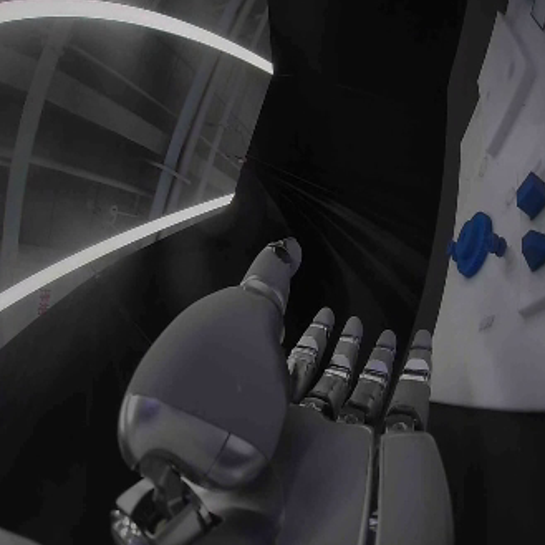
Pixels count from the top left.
**Depth to pixel <133, 181>, please.
(A) 6.4 feet
(B) 2.0 feet
(C) 3.0 feet
(D) 4.4 feet**
A

**quick q: pixel <73, 242> under 2.4 feet from the cam?
(A) No
(B) Yes**
A

**Distance of pixel <154, 159> from the lens?
(A) 6.8 feet
(B) 14.0 feet
(C) 3.3 feet**
A

**Out of pixel <159, 202> and pixel <148, 86>, which one is the farther away?
(A) pixel <159, 202>
(B) pixel <148, 86>**
A

**How far is pixel <163, 202> beyond pixel <73, 204> as seen from the camera?
(A) 2.1 feet
(B) 1.2 feet**
A

